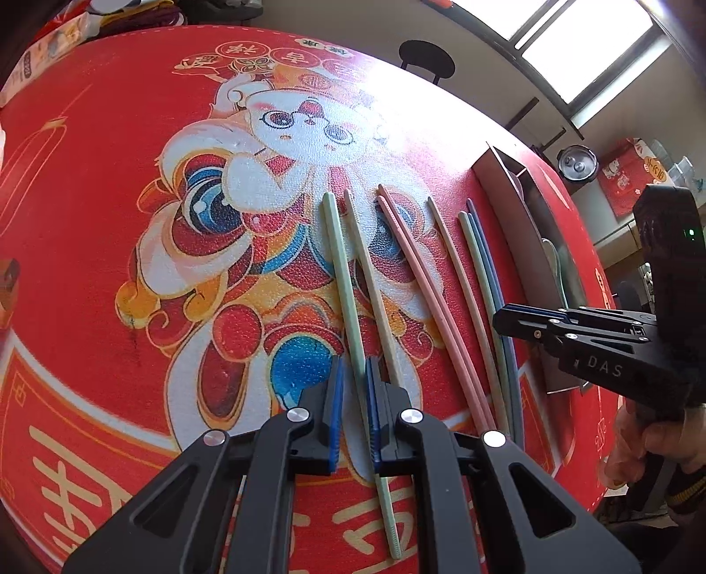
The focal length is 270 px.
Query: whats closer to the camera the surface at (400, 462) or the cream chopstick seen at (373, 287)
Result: The nearer one is the surface at (400, 462).
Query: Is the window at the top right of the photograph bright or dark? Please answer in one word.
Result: Bright
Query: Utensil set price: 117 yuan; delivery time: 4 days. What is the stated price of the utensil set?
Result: 117 yuan
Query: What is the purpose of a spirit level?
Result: A spirit level is used to check whether a surface is perfectly horizontal or vertical.
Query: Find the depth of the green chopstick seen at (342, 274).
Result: I'd estimate 15.1 cm.
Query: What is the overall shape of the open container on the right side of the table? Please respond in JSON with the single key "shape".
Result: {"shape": "rectangular"}
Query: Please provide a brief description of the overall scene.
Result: Several slender sticks resembling chopsticks, in various colours, are laid out on a red surface decorated with a colourful cartoon lion design. A dark gripper extends from the bottom of the view, while a hand holds another black device marked "DAS" on the right. A window and a dark stool are visible in the background.
